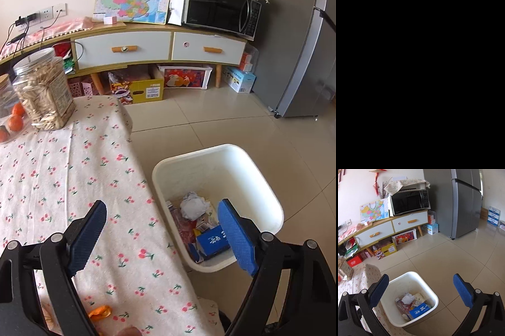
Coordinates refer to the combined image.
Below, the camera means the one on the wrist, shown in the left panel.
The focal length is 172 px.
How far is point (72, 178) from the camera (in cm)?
23.4
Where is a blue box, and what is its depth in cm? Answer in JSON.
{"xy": [211, 243], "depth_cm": 36.1}
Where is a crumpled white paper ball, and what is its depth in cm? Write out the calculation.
Pixel: (193, 205)
Endpoints: (186, 218), (200, 196)
Apparent size = √((200 - 186)² + (218 - 196)²) = 26 px
Physical size ≈ 6.9 cm
Depth = focal length · physical size / apparent size = 172 · 6.9 / 26 = 45.6 cm
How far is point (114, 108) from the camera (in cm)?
35.0
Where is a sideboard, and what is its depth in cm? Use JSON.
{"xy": [154, 49], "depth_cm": 74.5}
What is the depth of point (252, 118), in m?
0.908
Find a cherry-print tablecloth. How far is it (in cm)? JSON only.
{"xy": [26, 185], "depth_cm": 21.5}
